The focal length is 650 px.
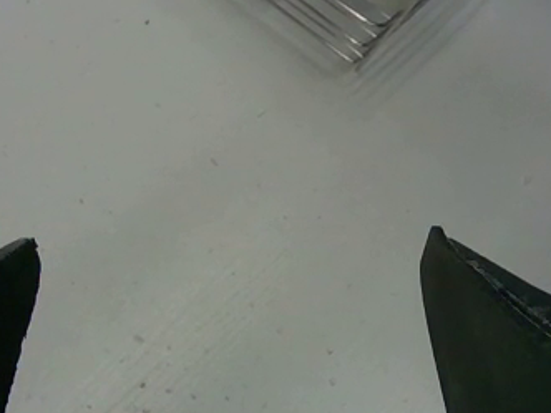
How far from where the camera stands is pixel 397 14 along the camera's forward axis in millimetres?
487

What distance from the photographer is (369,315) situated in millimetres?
455

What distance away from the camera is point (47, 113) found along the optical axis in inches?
18.72

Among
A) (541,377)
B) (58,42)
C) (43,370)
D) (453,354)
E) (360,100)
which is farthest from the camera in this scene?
(360,100)

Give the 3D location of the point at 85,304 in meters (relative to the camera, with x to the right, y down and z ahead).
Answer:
(-0.122, 0.062, 0.416)

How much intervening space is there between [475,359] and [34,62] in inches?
17.95

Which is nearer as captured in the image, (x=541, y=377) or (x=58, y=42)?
(x=541, y=377)

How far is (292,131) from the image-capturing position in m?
0.52

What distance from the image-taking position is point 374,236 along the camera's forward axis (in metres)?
0.49

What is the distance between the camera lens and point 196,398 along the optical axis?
40.3 cm

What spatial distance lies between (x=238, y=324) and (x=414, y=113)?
9.67 inches

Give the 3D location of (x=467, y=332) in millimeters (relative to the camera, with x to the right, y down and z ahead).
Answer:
(38, 25, 128)

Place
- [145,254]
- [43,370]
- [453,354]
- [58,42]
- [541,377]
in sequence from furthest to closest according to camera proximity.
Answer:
[58,42], [145,254], [43,370], [453,354], [541,377]

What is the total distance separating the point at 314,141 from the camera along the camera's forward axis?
0.52 metres

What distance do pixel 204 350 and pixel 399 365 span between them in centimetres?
13.2

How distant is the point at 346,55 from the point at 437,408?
0.987ft

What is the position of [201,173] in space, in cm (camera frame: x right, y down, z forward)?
(-5.5, -2.5, 48.0)

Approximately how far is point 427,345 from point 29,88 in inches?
13.65

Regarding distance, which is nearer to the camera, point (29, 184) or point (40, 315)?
point (40, 315)

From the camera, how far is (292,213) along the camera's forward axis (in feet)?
1.58

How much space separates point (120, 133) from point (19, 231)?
104 millimetres

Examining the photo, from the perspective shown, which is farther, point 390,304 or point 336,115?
point 336,115

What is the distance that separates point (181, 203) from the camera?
465 millimetres
